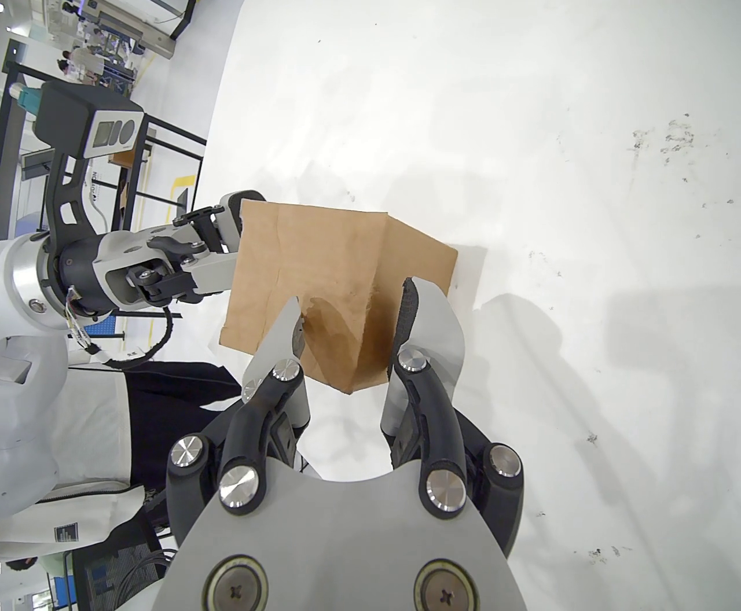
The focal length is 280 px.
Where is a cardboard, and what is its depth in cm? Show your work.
Location: (345, 264)
Edges: (324, 382), (352, 211)
Span in pixels = √((352 - 324)² + (382 - 211)²) = 173 px
True span ≈ 7.4 cm
Depth = focal length · true span / span in pixels = 280 · 7.4 / 173 = 12.0 cm
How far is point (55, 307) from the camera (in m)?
0.181
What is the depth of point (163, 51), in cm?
269.8
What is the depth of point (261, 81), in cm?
36.2
